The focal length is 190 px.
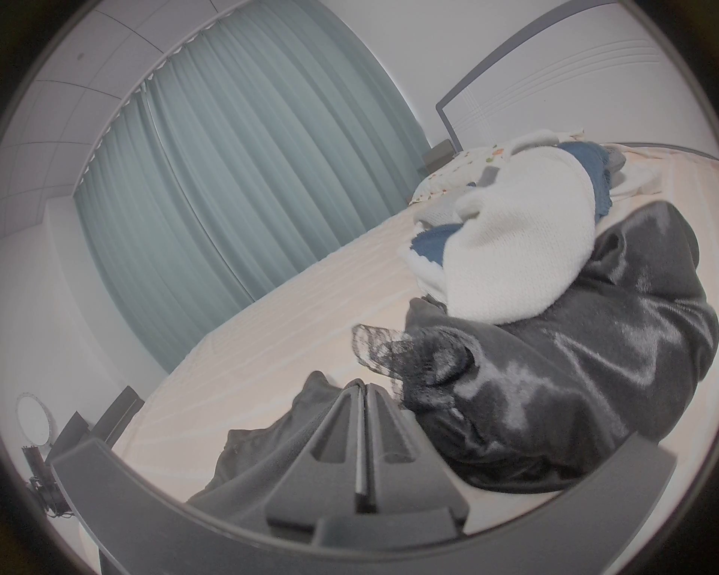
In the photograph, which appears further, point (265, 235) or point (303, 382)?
point (265, 235)

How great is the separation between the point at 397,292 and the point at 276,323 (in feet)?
1.062

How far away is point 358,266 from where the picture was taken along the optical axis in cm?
49.2

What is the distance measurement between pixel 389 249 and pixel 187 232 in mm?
1575

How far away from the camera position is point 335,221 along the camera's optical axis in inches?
50.48

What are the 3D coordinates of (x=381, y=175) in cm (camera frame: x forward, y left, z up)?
(123.6, -15.8, 78.1)

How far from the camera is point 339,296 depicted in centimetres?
37.3

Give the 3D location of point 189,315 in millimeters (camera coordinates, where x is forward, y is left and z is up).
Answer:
(1370, 1493, -248)

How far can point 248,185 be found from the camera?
111.8cm

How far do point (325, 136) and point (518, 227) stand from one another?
141.4 cm

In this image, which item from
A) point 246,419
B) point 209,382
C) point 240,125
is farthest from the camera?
point 240,125

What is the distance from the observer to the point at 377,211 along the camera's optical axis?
1.301m

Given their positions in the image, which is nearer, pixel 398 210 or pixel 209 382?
pixel 209 382

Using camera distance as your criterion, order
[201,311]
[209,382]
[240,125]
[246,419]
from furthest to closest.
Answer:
1. [201,311]
2. [240,125]
3. [209,382]
4. [246,419]

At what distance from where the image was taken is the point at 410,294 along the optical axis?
0.247 metres

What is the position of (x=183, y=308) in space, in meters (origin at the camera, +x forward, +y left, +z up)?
(1.341, 1.537, -0.184)

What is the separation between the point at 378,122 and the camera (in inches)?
43.28

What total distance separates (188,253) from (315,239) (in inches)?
40.68

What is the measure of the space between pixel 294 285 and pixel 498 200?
28.81 inches

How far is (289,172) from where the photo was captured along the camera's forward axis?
1133mm

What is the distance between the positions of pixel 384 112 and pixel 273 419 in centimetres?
166.7

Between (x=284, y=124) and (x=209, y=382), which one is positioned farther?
(x=284, y=124)

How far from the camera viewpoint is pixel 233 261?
1.277 meters
